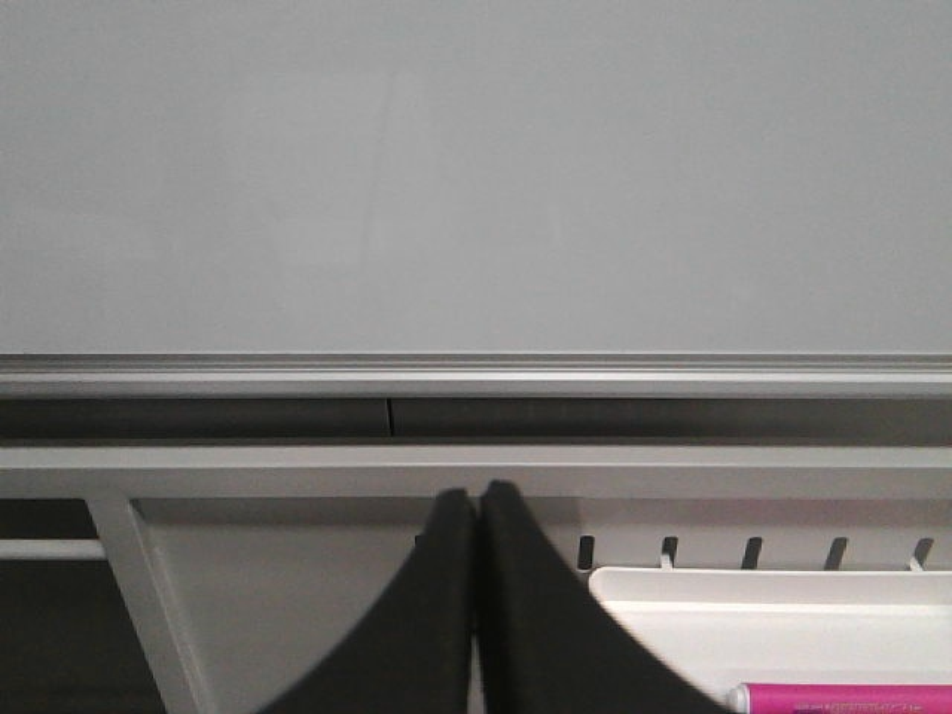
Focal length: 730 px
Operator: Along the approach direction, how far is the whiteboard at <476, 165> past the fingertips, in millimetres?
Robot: 167 mm
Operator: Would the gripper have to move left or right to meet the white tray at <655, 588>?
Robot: Right
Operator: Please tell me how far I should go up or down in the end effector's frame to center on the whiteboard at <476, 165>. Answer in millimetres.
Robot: Up by 38 mm
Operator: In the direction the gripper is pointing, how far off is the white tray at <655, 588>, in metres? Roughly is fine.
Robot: 0.20 m
